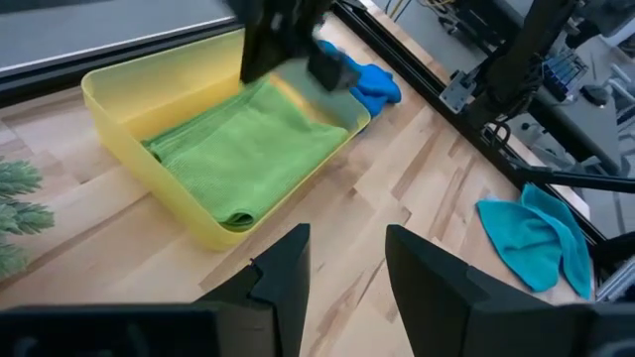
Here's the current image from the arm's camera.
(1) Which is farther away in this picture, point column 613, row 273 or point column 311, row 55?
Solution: point column 613, row 273
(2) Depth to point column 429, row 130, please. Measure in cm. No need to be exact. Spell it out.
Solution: fifty-nine centimetres
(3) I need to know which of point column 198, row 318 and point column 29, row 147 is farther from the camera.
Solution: point column 29, row 147
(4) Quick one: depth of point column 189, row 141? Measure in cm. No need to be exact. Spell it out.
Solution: thirty-two centimetres
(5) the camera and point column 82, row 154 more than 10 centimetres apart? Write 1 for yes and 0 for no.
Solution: 1
